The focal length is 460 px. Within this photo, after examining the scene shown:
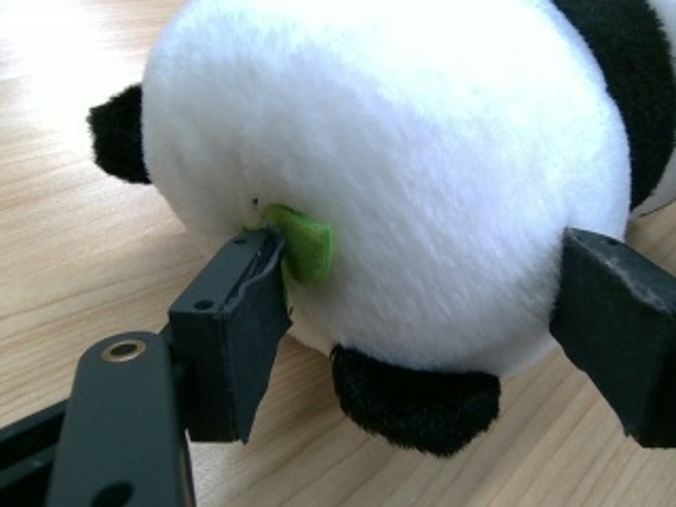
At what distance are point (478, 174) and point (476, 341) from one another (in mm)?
34

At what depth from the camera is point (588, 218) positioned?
9.0cm

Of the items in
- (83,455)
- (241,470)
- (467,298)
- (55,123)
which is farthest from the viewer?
(55,123)

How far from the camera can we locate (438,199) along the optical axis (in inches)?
3.67

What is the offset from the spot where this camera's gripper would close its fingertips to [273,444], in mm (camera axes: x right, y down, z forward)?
(-37, 55, 29)

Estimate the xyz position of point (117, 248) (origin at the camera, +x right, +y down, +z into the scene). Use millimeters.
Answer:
(-81, -2, 175)

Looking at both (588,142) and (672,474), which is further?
(672,474)

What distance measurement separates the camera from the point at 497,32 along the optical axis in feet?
0.32

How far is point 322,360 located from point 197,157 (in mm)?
86

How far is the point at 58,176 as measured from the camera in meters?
0.19

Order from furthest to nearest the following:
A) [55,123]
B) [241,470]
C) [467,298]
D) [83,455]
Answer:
[55,123], [241,470], [467,298], [83,455]

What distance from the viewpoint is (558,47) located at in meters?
0.10

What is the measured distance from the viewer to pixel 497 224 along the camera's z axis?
8.8 centimetres

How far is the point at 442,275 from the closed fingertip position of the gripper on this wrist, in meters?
0.01

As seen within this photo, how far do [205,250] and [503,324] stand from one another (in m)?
0.08

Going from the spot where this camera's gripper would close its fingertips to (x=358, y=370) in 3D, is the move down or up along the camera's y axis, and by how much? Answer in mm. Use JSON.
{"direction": "down", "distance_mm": 22}

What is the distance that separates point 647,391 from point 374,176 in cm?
6.1

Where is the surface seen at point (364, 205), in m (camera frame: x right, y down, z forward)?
(0.006, -0.010, 0.096)

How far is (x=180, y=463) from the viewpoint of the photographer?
5.1 centimetres

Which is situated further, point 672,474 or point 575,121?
point 672,474

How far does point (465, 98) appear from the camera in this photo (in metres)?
0.09

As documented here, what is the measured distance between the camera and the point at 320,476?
5.34 inches

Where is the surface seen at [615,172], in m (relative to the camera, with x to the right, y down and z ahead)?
(0.058, -0.017, 0.092)

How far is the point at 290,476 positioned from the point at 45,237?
0.401 ft

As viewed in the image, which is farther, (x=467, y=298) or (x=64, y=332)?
(x=64, y=332)

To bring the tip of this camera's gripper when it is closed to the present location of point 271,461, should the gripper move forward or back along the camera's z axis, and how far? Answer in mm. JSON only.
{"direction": "forward", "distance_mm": 26}

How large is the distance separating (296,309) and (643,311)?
6.8 cm
